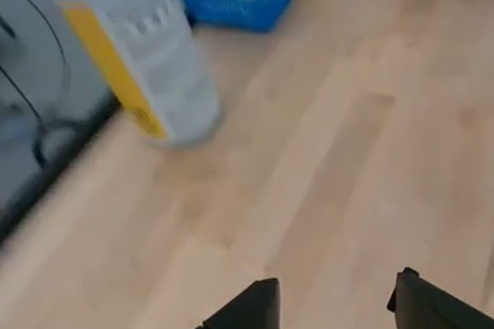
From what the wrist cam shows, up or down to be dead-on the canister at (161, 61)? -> up
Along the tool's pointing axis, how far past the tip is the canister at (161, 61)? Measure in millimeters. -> 340
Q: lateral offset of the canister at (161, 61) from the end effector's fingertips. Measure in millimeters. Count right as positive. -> -147
